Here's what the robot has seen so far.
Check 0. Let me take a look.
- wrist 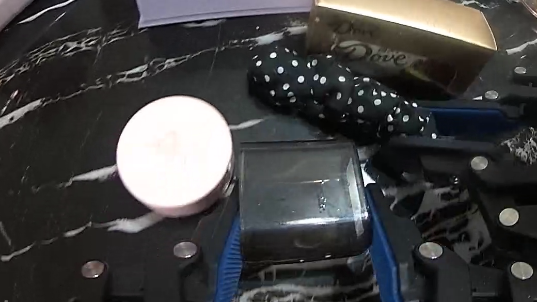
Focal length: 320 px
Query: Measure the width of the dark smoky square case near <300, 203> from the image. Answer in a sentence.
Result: The dark smoky square case near <300, 203> measures 1.7 inches across.
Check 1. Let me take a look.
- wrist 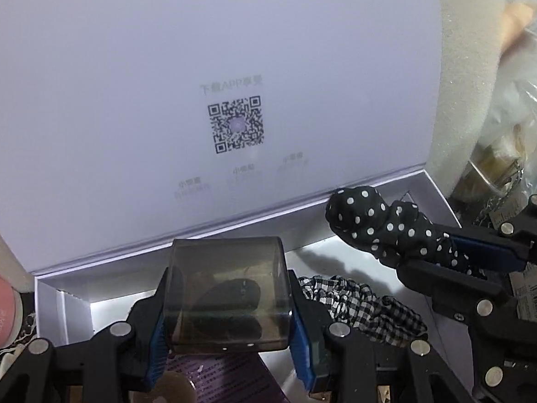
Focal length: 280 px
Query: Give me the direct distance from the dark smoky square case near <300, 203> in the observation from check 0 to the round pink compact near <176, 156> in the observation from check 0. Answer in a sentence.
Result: As the crow flies, the dark smoky square case near <300, 203> in the observation from check 0 to the round pink compact near <176, 156> in the observation from check 0 is 2.1 inches.
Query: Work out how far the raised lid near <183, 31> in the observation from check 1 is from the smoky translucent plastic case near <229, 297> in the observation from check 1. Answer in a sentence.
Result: As the crow flies, the raised lid near <183, 31> in the observation from check 1 to the smoky translucent plastic case near <229, 297> in the observation from check 1 is 3.4 inches.
